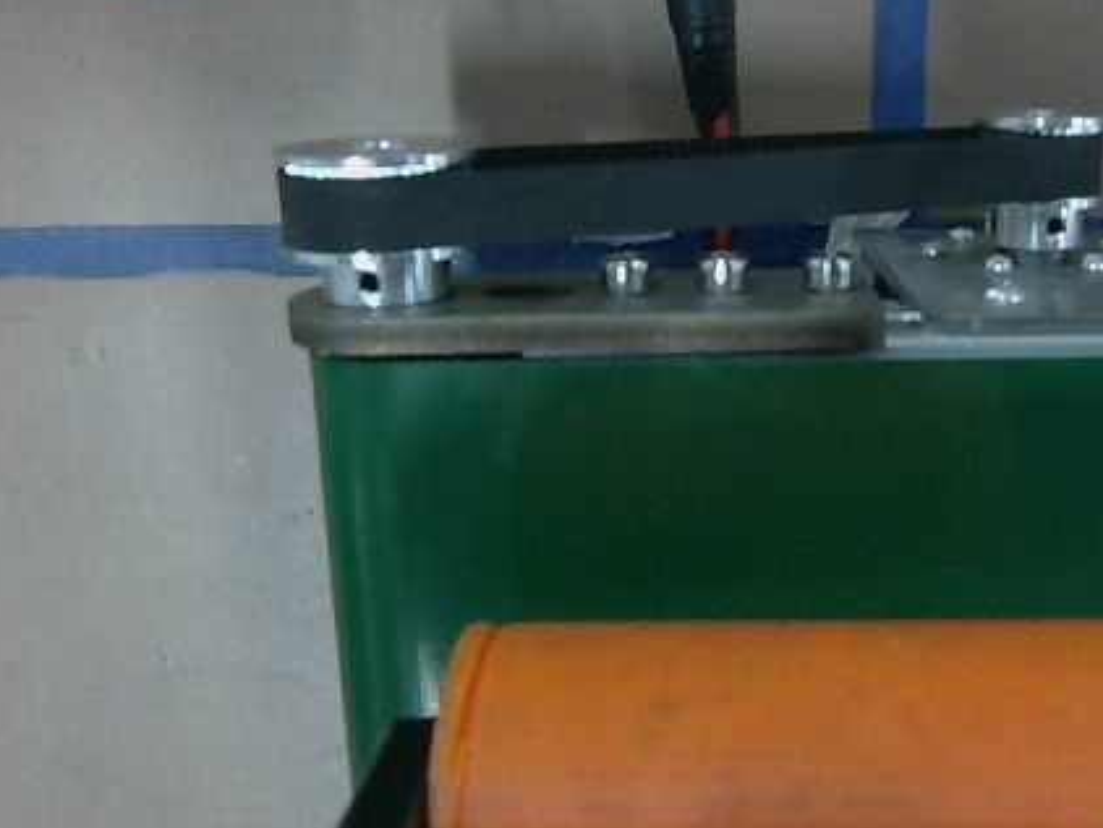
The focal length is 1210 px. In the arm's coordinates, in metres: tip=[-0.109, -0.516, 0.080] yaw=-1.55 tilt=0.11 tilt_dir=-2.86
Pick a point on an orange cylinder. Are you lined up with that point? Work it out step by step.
Orange cylinder: pixel (808, 764)
Where the gripper would land: (748, 499)
Gap right in the picture ~ -0.002 m
Gap up in the picture ~ 0.019 m, ignoring height (the point only appears below the landing spot because of the viewpoint)
Picture right, in the arm's axes = (cos(yaw), sin(yaw)) = (cos(-1.55), sin(-1.55)) = (0.021, -1.000)
Picture up, in the arm's axes = (-sin(yaw), cos(yaw)) = (1.000, 0.021)
Move = gap right * picture right + gap up * picture up = -0.002 * (0.021, -1.000) + 0.019 * (1.000, 0.021) = (0.019, 0.002) m
Goal = tip + move = (-0.109, -0.516) + (0.019, 0.002) = (-0.090, -0.514) m
Length of the move = sqrt(0.019**2 + 0.002**2) = 0.019 m
Lined up (within 0.02 m)? 0.019 < 0.02, so yes
